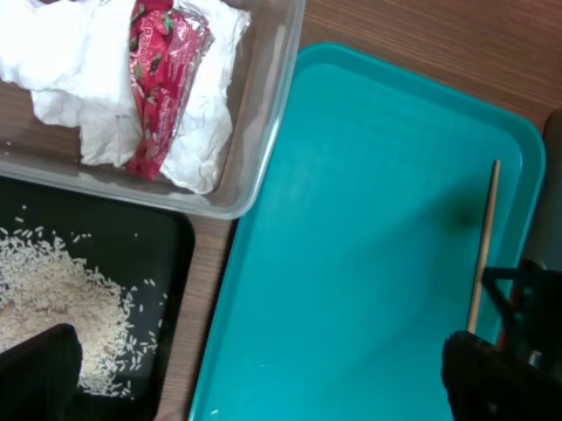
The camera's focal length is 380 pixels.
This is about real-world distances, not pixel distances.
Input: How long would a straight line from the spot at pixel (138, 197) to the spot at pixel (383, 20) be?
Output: roughly 289mm
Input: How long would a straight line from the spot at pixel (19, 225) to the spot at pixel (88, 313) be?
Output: roughly 90mm
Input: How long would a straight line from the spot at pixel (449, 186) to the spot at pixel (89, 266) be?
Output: roughly 353mm
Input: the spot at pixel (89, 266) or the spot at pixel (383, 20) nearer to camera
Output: the spot at pixel (89, 266)
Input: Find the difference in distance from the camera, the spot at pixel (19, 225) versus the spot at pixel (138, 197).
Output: roughly 53mm
